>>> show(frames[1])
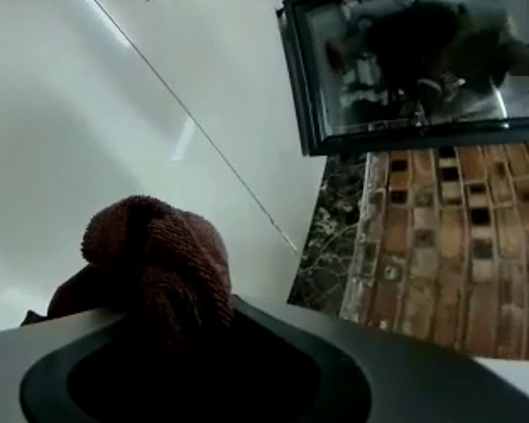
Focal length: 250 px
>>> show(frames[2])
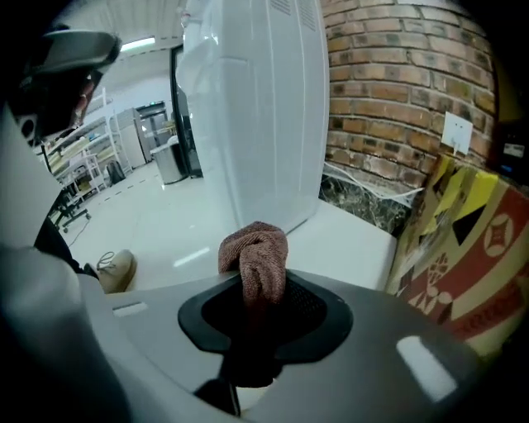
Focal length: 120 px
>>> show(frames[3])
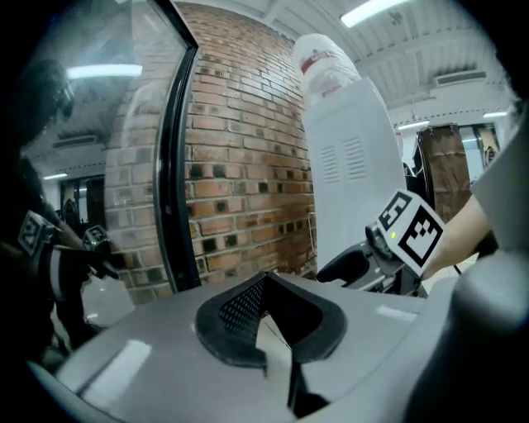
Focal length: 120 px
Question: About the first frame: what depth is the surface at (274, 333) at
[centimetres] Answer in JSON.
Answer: {"answer_cm": 8.0}

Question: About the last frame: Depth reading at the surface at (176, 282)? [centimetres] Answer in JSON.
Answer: {"answer_cm": 18.0}

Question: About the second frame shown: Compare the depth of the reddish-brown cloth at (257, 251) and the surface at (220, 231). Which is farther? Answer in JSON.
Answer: {"answer": "surface at (220, 231)"}

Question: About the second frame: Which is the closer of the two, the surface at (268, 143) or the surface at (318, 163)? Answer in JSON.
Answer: {"answer": "surface at (268, 143)"}

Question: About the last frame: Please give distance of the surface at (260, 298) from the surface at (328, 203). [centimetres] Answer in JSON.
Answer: {"answer_cm": 36.3}

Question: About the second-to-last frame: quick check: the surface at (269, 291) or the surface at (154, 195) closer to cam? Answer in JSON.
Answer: {"answer": "surface at (269, 291)"}

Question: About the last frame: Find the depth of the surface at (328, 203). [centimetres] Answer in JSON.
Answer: {"answer_cm": 37.1}

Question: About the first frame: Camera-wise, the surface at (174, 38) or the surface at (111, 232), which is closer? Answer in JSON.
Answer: {"answer": "surface at (111, 232)"}

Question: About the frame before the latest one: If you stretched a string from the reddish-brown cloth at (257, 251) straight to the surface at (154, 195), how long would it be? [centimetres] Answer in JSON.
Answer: {"answer_cm": 102.0}

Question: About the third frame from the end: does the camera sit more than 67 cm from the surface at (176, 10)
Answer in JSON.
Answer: {"answer": false}

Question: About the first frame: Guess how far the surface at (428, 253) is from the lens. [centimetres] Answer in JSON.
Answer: {"answer_cm": 51.7}

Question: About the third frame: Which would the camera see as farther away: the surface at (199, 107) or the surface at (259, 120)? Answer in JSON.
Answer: {"answer": "surface at (259, 120)"}

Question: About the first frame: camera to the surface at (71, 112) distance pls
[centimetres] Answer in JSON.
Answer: {"answer_cm": 18.3}

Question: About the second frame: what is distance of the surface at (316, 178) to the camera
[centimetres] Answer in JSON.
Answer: {"answer_cm": 35.2}

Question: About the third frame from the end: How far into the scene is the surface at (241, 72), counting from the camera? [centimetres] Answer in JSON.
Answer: {"answer_cm": 40.1}

